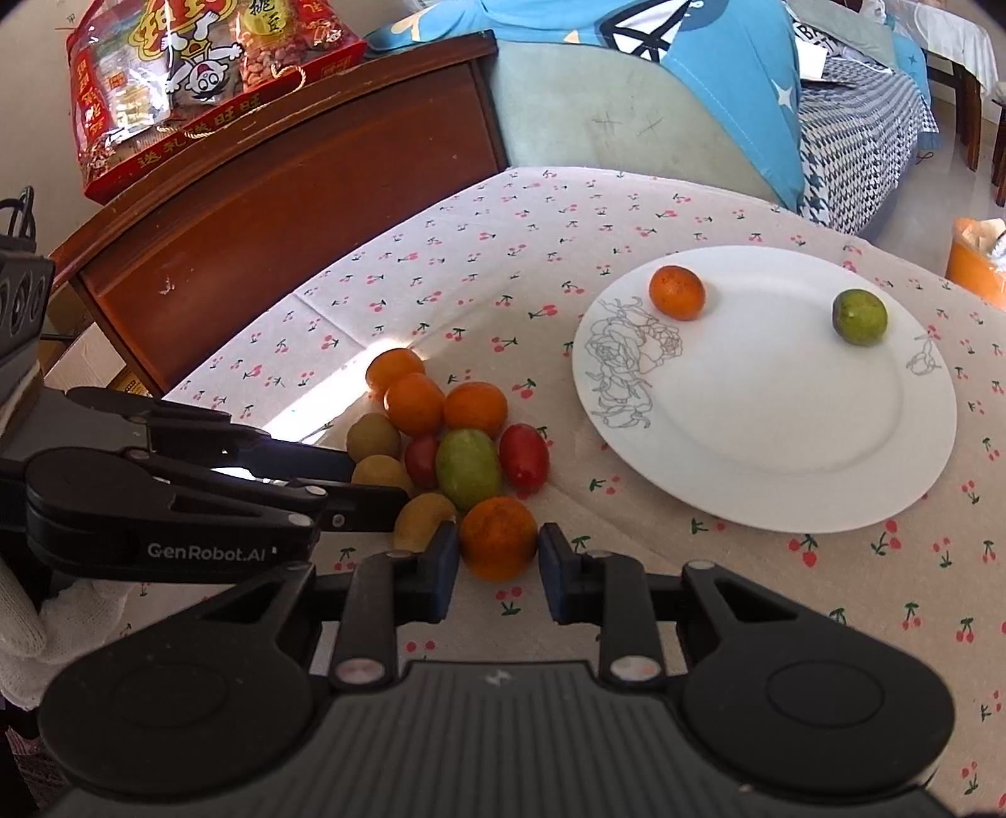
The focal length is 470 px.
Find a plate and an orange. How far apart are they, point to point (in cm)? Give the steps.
Plate: pixel (817, 472), depth ~ 15.7 cm
Orange: pixel (498, 537), depth ~ 13.9 cm
Offset across the image ~ 13.0 cm
Depth offset = 15.7 - 13.9 = 1.8 cm
Distance = sqrt(offset across the image**2 + depth offset**2) = sqrt(13.0**2 + 1.8**2) = 13.1 cm
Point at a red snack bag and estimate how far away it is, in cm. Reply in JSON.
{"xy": [188, 75], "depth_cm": 34.3}
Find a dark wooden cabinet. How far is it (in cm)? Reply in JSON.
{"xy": [283, 189], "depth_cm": 34.8}
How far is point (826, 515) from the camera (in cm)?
13.8
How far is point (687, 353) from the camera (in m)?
0.22
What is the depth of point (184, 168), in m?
0.27
